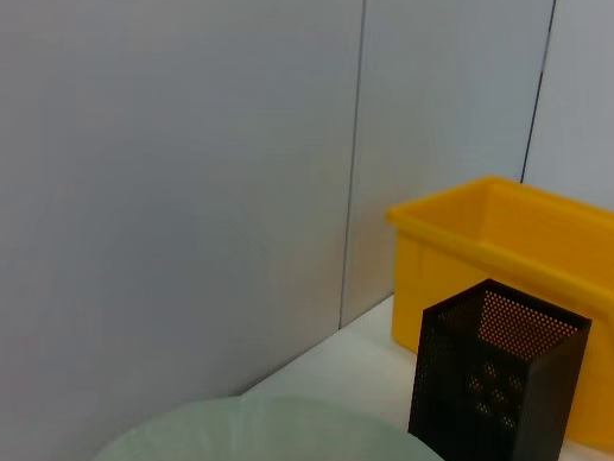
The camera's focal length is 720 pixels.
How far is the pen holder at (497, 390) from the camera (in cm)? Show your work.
Physical size ~ 9.6 cm
Opposite edges: (415, 374), (569, 411)
Apparent size = sqrt((569 - 415)**2 + (411 - 374)**2) = 158 px
Depth = focal length * physical size / apparent size = 720 * 9.6 / 158 = 43.7 cm
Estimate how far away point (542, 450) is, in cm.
44.3
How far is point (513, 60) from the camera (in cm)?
75.6
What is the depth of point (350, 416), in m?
0.427
